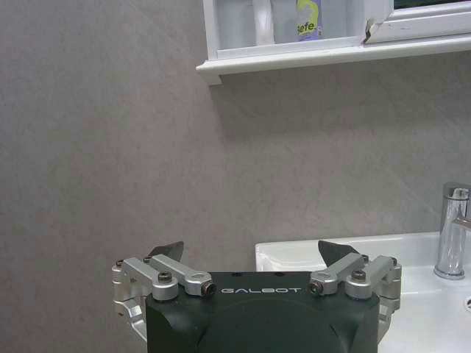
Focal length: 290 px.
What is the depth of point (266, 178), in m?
0.66
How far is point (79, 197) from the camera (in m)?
0.70
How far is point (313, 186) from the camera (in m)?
0.65
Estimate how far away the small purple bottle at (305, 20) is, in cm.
52.0
